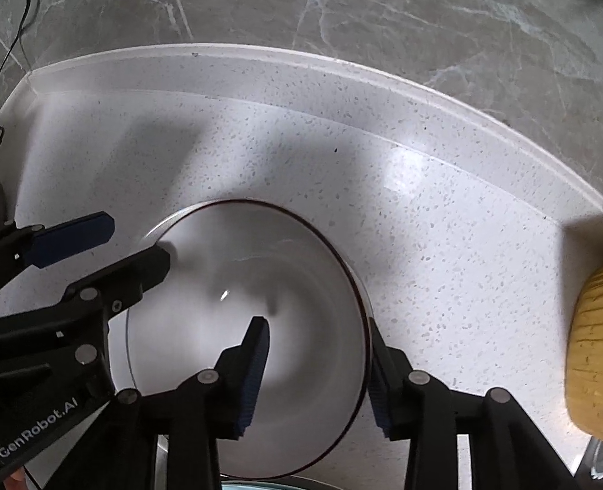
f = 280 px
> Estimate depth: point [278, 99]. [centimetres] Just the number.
23
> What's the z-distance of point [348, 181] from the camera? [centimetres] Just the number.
22
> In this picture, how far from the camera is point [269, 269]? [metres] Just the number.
0.15
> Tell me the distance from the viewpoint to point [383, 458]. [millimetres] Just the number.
163
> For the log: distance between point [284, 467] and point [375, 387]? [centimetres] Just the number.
6
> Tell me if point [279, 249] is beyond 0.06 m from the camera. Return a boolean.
True
